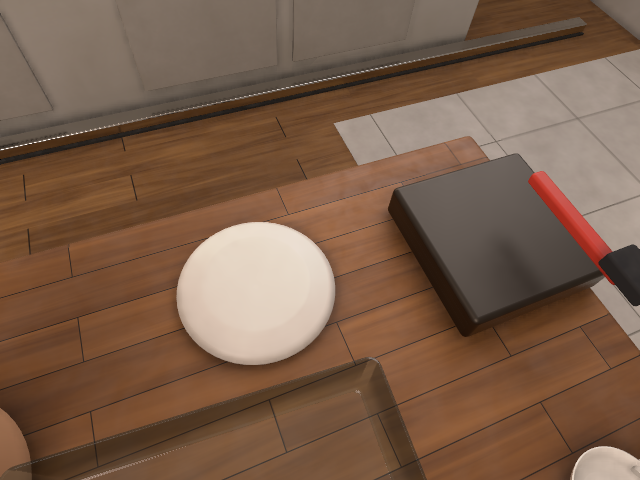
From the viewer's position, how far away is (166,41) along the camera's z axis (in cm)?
166.8

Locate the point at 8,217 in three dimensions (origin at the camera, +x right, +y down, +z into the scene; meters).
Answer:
(-1.099, -0.079, 1.589)

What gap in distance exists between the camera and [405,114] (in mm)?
1997

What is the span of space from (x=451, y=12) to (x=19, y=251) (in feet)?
6.68

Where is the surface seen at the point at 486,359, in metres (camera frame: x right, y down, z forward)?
(0.208, 0.149, 0.564)

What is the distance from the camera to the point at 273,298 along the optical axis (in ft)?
1.84

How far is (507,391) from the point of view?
1.784 feet

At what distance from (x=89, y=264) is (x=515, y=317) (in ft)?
1.86

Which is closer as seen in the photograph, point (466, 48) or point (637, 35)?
point (466, 48)

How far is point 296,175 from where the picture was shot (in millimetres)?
1774

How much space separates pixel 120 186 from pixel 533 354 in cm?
155.5

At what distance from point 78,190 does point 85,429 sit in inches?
54.96

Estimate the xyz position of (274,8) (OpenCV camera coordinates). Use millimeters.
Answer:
(-174, -886, 1725)

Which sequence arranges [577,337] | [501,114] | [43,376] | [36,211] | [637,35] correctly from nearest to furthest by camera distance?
[43,376]
[577,337]
[36,211]
[501,114]
[637,35]

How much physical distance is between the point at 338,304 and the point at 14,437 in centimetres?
37.5

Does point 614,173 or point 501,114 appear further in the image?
point 501,114

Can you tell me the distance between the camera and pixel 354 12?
6.152ft

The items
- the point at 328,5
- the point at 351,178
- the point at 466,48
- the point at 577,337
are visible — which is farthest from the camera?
the point at 466,48

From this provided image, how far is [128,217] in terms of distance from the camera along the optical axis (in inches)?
63.79

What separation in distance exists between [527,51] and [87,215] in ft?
7.24

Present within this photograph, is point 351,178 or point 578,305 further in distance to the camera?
point 351,178

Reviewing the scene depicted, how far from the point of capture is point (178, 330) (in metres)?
0.56

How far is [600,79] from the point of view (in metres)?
2.22
